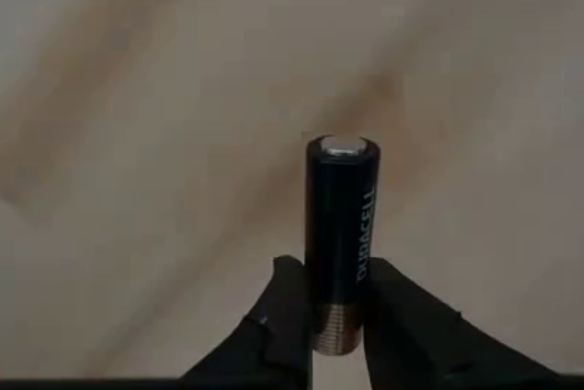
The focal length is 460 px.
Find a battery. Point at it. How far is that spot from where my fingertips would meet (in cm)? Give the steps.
Where the fingertips would meet: pixel (335, 279), depth ≈ 11.0 cm
Battery: pixel (341, 157), depth ≈ 8.3 cm
Ahead = object depth - fingertip depth = 8.3 - 11.0 = -2.7 cm
Right of the fingertips ≈ -0.1 cm
Down from the fingertips ≈ -2.6 cm
Distance = sqrt(ahead^2 + right^2 + down^2) = sqrt((-2.7)^2 + (-0.1)^2 + (-2.6)^2) = 3.7 cm
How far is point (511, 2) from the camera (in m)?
0.153
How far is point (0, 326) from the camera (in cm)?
18.5
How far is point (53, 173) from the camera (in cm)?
17.1
